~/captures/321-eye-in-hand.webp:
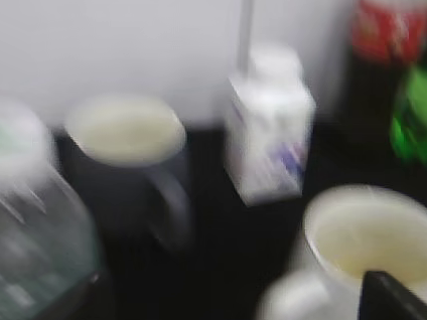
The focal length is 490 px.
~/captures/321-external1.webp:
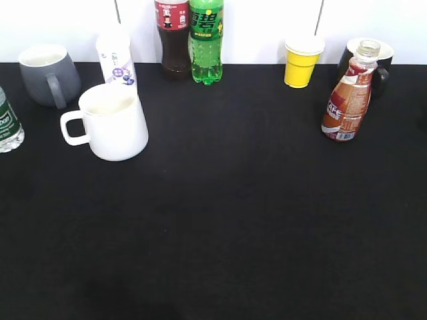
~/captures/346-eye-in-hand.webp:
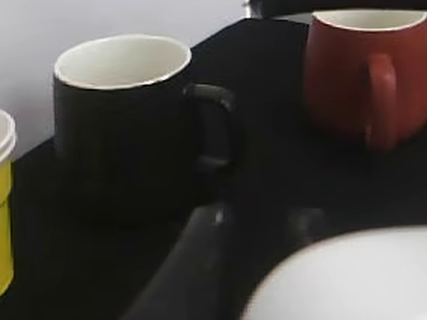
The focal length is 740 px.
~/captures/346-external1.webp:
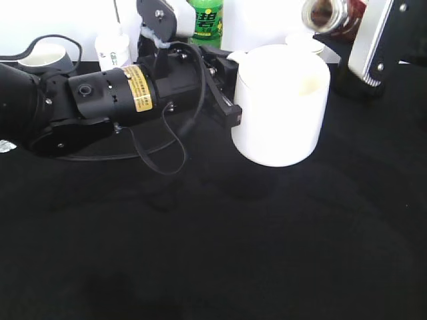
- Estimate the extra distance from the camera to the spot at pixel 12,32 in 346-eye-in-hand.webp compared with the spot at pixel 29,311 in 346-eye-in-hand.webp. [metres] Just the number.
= 0.11
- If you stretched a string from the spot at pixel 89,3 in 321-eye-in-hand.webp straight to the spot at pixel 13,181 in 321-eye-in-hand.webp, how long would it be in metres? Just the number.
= 0.27
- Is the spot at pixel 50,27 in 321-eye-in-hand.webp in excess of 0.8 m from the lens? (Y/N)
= N
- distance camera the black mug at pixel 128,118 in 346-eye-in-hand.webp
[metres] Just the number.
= 0.42
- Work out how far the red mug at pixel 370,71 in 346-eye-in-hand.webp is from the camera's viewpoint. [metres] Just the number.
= 0.48
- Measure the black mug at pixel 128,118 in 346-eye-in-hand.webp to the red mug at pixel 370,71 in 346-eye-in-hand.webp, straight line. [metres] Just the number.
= 0.16
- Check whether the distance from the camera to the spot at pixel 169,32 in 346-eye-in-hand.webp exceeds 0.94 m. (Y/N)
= N
